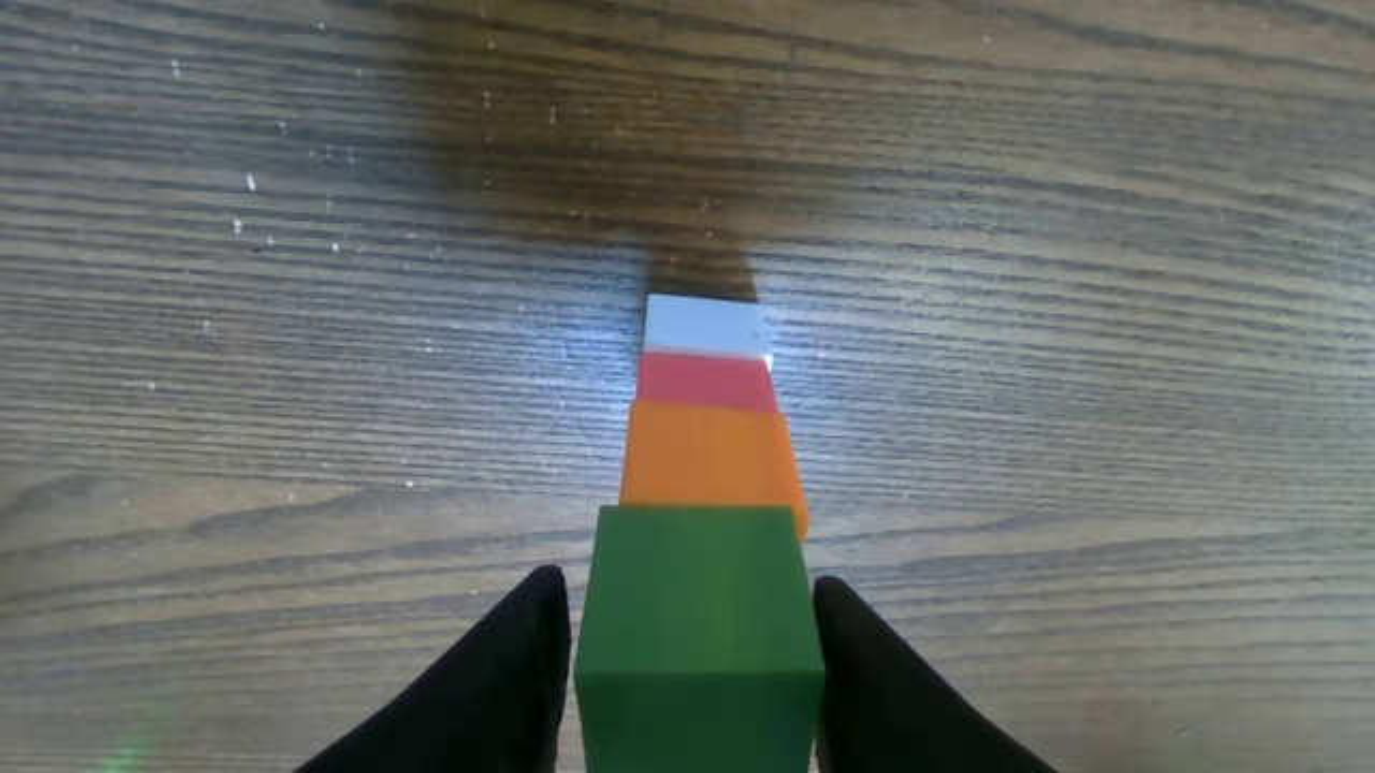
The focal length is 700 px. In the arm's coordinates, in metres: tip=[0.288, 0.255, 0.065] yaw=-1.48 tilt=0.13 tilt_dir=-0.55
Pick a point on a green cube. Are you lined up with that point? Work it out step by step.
Green cube: at (699, 658)
Spot straight below the gripper: (691, 602)
Gap right in the picture ~ 0.001 m
Gap up in the picture ~ 0.012 m, ignoring height (the point only appears below the landing spot because of the viewpoint)
Picture right, in the arm's axes = (cos(yaw), sin(yaw)) = (cos(-1.48), sin(-1.48)) = (0.091, -0.996)
Picture up, in the arm's axes = (-sin(yaw), cos(yaw)) = (0.996, 0.091)
Move = gap right * picture right + gap up * picture up = 0.001 * (0.091, -0.996) + 0.012 * (0.996, 0.091) = (0.012, 0.000) m
Target = tip + move = (0.288, 0.255) + (0.012, 0.000) = (0.300, 0.255) m
Distance to move = sqrt(0.012**2 + 0.000**2) = 0.012 m
Lined up (within 0.02 m)? 0.012 < 0.02, so yes
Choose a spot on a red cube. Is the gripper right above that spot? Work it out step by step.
Red cube: at (705, 381)
Spot straight below the gripper: (691, 602)
Gap right in the picture ~ 0.003 m
Gap up in the picture ~ 0.013 m
Picture right, in the arm's axes = (cos(yaw), sin(yaw)) = (cos(-1.48), sin(-1.48)) = (0.091, -0.996)
Picture up, in the arm's axes = (-sin(yaw), cos(yaw)) = (0.996, 0.091)
Move = gap right * picture right + gap up * picture up = 0.003 * (0.091, -0.996) + 0.013 * (0.996, 0.091) = (0.013, -0.002) m
Target = tip + move = (0.288, 0.255) + (0.013, -0.002) = (0.301, 0.253) m
Distance to move = sqrt(0.013**2 + (-0.002)**2) = 0.013 m
Lined up (within 0.02 m)? 0.013 < 0.02, so yes
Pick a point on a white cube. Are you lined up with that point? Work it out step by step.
White cube: at (705, 327)
Spot straight below the gripper: (691, 602)
Gap right in the picture ~ 0.004 m
Gap up in the picture ~ 0.012 m
Picture right, in the arm's axes = (cos(yaw), sin(yaw)) = (cos(-1.48), sin(-1.48)) = (0.091, -0.996)
Picture up, in the arm's axes = (-sin(yaw), cos(yaw)) = (0.996, 0.091)
Move = gap right * picture right + gap up * picture up = 0.004 * (0.091, -0.996) + 0.012 * (0.996, 0.091) = (0.012, -0.003) m
Target = tip + move = (0.288, 0.255) + (0.012, -0.003) = (0.300, 0.252) m
Distance to move = sqrt(0.012**2 + (-0.003)**2) = 0.012 m
Lined up (within 0.02 m)? 0.012 < 0.02, so yes
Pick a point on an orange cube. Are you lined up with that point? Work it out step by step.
Orange cube: at (712, 462)
Spot straight below the gripper: (691, 602)
Gap right in the picture ~ 0.003 m
Gap up in the picture ~ 0.013 m
Picture right, in the arm's axes = (cos(yaw), sin(yaw)) = (cos(-1.48), sin(-1.48)) = (0.091, -0.996)
Picture up, in the arm's axes = (-sin(yaw), cos(yaw)) = (0.996, 0.091)
Move = gap right * picture right + gap up * picture up = 0.003 * (0.091, -0.996) + 0.013 * (0.996, 0.091) = (0.013, -0.002) m
Target = tip + move = (0.288, 0.255) + (0.013, -0.002) = (0.301, 0.253) m
Distance to move = sqrt(0.013**2 + (-0.002)**2) = 0.013 m
Lined up (within 0.02 m)? 0.013 < 0.02, so yes
